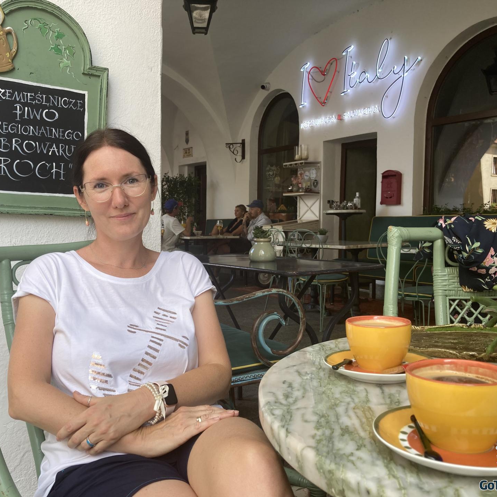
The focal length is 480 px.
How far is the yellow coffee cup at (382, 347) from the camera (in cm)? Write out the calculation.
Opposite edges: (346, 336), (411, 336)
True size ≈ 9.3 cm
Apparent size = 411 - 346 = 65 px
Distance from the camera = focal length * true size / apparent size = 480 * 9.3 / 65 = 68.7 cm
